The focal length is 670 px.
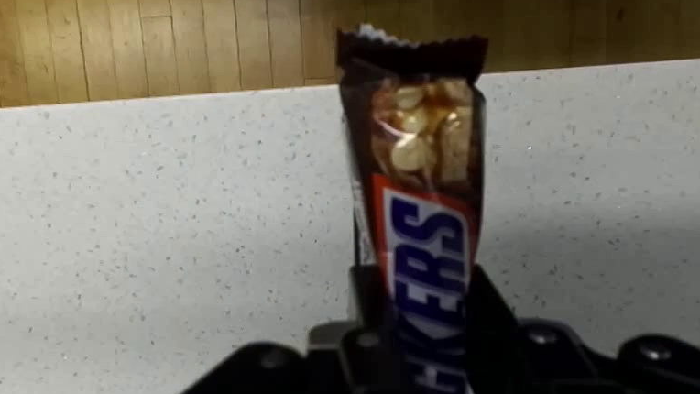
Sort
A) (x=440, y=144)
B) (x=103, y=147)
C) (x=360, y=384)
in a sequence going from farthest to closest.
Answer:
(x=103, y=147) → (x=440, y=144) → (x=360, y=384)

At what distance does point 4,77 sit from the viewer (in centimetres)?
122.8

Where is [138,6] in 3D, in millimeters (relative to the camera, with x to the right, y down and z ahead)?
(-382, -343, 1205)

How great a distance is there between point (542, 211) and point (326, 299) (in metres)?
0.132

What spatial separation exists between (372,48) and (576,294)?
28.5 cm

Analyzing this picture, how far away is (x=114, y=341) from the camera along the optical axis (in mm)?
401

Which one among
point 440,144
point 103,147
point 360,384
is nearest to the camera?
point 360,384

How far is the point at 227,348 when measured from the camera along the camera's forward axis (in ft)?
1.317

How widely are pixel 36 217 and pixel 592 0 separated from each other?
105.5cm

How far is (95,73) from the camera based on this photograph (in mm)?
1225

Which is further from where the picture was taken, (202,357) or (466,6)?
(466,6)

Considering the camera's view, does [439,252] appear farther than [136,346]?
No

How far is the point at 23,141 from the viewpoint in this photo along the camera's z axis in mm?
381

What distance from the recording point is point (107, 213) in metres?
0.388

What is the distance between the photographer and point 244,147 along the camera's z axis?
38.0 cm

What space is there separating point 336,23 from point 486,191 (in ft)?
2.888

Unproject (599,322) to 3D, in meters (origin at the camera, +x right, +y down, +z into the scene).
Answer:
(0.143, 0.072, 0.394)

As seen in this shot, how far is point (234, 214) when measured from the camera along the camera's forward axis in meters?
0.387

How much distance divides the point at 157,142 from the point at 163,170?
1.7 centimetres

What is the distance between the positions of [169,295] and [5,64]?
1.034 m

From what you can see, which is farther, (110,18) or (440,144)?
(110,18)

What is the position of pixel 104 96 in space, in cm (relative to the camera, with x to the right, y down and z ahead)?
(-45.8, -18.8, 123.1)

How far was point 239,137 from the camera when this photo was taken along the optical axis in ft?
1.243
